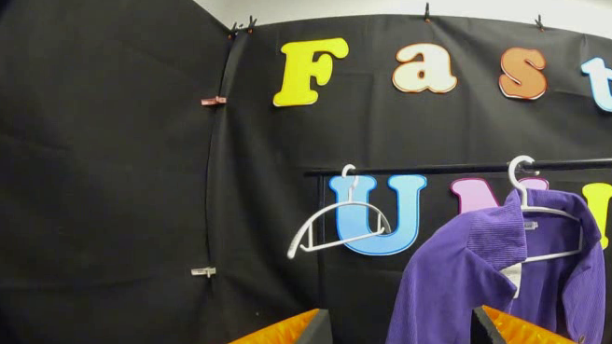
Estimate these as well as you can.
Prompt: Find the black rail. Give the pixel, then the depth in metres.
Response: [550, 165], 0.340 metres

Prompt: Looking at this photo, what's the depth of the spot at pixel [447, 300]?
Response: 0.373 metres

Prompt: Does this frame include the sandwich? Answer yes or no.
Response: no

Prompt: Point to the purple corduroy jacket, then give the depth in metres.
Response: [459, 308], 0.363 metres

